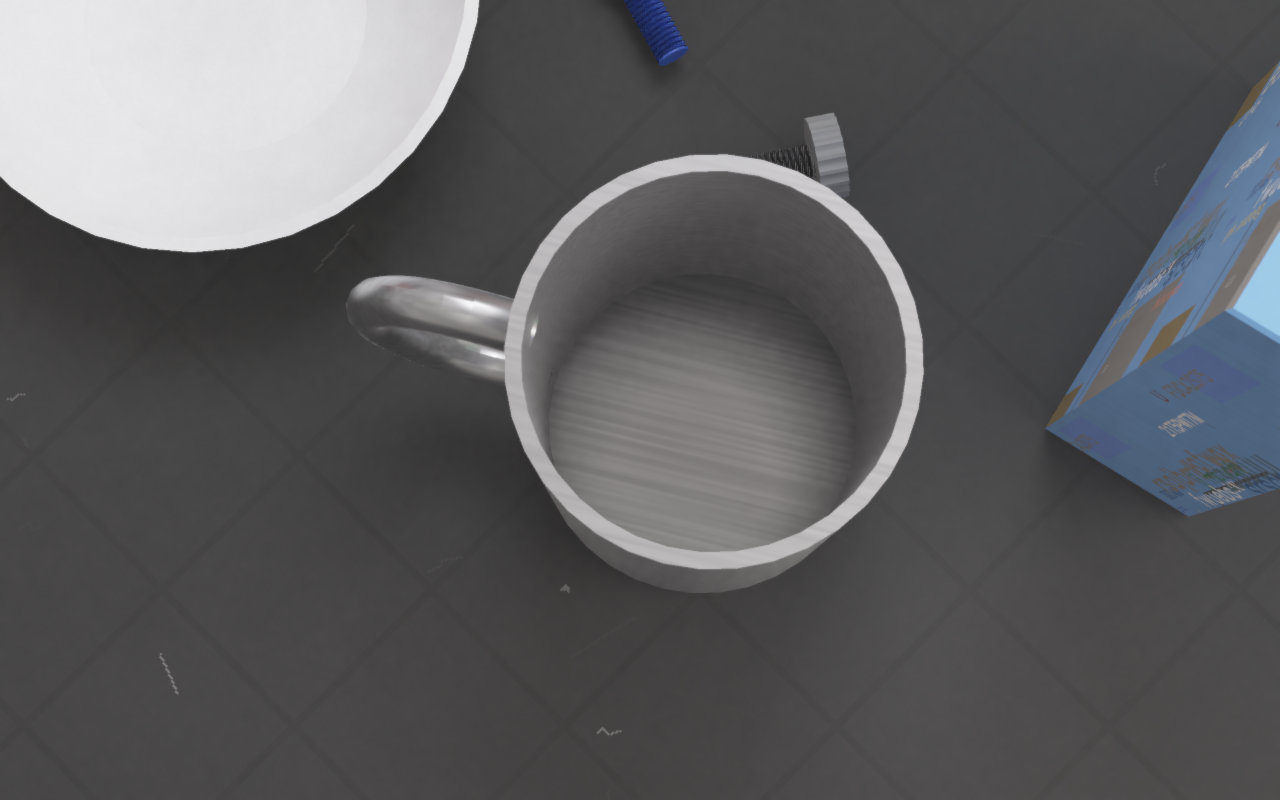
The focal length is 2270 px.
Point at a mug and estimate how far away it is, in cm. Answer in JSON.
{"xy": [689, 365], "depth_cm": 50.8}
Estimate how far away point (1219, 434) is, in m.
0.421
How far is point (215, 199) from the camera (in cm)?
50.3
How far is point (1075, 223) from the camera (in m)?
0.515
